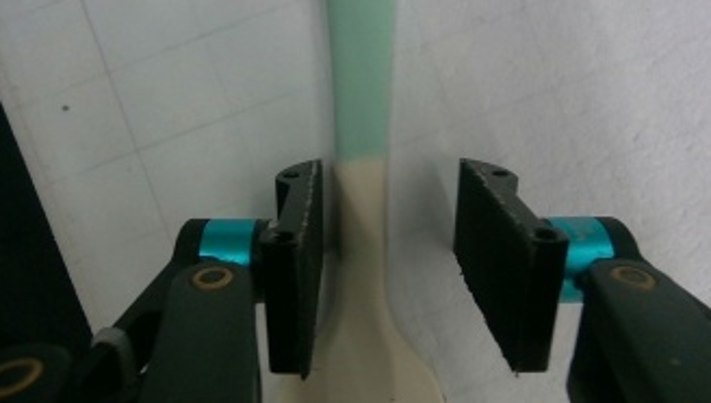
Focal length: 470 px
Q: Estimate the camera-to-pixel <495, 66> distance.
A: 10.8 cm
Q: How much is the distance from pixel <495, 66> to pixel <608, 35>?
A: 2.6 cm
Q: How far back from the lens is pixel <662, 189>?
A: 11.0 cm
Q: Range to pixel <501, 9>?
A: 10.6 cm
